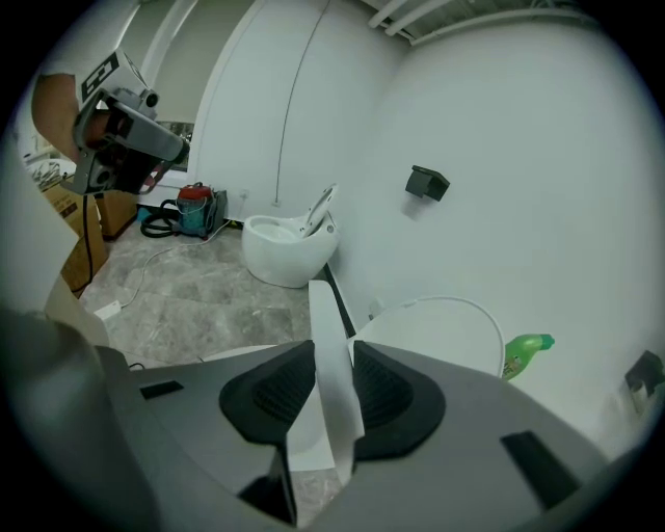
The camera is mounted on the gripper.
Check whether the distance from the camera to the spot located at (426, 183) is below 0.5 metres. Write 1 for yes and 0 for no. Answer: 0
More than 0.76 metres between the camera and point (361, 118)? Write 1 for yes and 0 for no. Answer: 1
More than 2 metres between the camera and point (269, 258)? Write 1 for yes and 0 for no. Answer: 0
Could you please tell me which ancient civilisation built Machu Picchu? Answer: The Inca
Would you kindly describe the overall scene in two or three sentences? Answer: This is a fisheye view of a white-walled room with a grey, marbled floor, where a white toilet stands with its lid raised. A vacuum-like machine with a hose sits on the floor beyond it near some cardboard boxes, and another gripper-like device is visible at the upper left. In the foreground, a gripper with dark pads is holding a thin white object.
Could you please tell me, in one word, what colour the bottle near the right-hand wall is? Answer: Green
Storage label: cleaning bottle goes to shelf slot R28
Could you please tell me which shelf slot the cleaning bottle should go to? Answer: The cleaning bottle should go to shelf slot R28.
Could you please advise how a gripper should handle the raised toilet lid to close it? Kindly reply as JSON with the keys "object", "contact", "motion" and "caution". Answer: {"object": "toilet lid", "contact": "the free edge, away from the hinge", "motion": "swing it down slowly around the hinge", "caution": "do not let it drop or force the hinge"}
